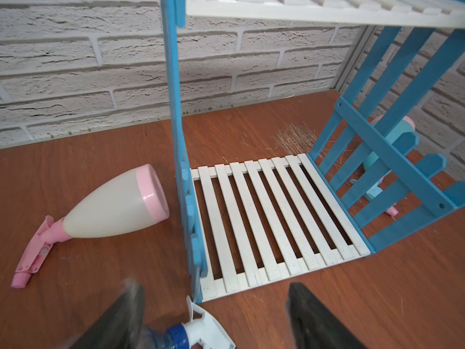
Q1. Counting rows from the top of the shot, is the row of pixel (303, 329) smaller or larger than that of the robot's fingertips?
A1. The row number is larger for pixel (303, 329).

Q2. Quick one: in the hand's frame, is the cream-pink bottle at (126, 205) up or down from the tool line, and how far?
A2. It's 58 mm down in the gripper's frame.

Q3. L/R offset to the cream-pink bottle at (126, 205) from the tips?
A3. Approximately 121 mm left.

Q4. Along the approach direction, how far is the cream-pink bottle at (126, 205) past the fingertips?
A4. That'd be 154 mm.

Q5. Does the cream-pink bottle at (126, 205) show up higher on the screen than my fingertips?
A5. Yes.

